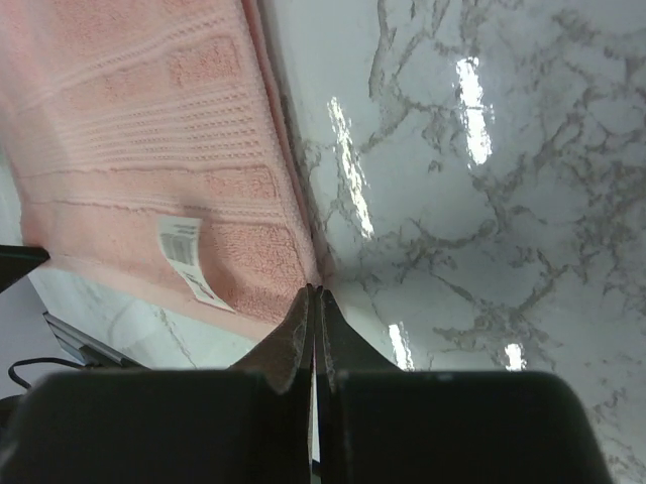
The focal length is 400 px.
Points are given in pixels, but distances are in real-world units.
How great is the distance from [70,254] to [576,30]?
0.37m

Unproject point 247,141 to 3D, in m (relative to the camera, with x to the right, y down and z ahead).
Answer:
(-0.027, -0.037, 0.144)

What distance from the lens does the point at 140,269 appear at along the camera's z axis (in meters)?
0.26

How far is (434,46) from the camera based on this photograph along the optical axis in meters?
0.09

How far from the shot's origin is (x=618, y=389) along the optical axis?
0.10m

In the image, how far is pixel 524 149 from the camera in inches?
3.53

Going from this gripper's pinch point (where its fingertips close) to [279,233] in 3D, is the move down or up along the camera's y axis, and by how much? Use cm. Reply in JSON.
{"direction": "up", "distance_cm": 2.4}

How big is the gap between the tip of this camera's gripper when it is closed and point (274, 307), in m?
0.03

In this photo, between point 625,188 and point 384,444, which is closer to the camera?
point 384,444

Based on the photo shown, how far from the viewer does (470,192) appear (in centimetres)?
10.2

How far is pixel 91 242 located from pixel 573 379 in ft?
1.00

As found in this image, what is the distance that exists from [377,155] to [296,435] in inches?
3.21

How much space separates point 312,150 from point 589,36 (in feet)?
0.26

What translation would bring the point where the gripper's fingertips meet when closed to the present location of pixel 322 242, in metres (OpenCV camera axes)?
(0.002, -0.021, -0.002)

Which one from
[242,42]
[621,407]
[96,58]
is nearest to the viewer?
[621,407]

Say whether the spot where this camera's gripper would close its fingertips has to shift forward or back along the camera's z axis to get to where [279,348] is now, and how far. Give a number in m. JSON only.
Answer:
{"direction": "back", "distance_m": 0.060}

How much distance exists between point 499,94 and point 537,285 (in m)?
0.05

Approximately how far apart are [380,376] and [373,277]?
0.342 ft

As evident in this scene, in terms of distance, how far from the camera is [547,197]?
0.298ft

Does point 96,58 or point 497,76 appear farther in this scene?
point 96,58

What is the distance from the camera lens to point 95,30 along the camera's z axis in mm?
178

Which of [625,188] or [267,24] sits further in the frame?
[267,24]

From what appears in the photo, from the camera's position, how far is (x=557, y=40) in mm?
77

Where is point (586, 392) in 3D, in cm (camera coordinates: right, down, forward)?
(7.2, 4.0, 10.5)

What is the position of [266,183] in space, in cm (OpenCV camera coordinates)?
(-2.0, -2.2, 14.7)

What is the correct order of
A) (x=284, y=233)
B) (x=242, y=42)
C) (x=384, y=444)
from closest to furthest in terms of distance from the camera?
(x=384, y=444) < (x=242, y=42) < (x=284, y=233)

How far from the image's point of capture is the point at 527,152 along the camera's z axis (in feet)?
0.29
